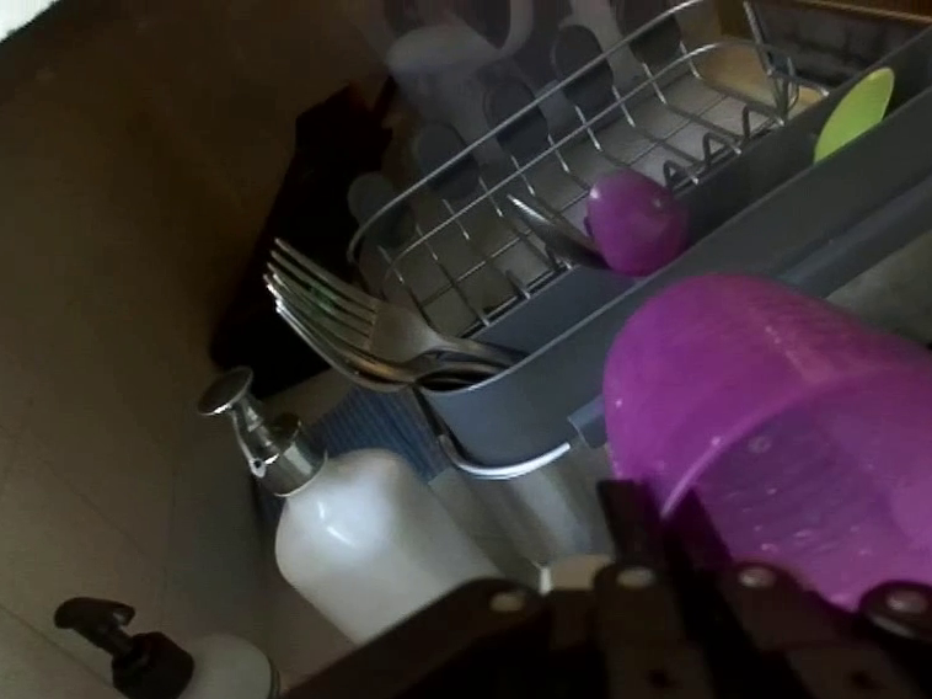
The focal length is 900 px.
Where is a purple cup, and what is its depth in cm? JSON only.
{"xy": [633, 207], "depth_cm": 32.5}
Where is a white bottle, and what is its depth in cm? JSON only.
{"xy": [376, 551], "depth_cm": 38.9}
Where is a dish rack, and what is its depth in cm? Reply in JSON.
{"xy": [901, 229], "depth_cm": 36.0}
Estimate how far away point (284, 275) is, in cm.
35.4
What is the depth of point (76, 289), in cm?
61.5
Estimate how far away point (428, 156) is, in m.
0.677
